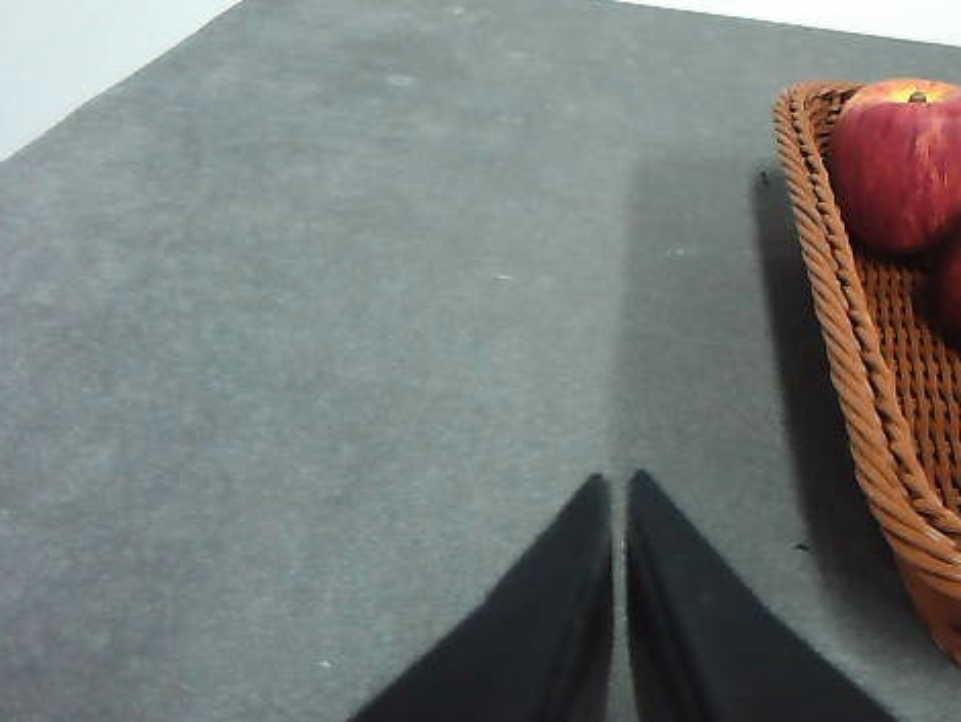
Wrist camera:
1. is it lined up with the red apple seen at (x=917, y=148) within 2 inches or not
No
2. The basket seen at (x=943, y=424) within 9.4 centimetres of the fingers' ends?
No
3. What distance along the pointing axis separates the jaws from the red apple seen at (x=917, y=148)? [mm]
249
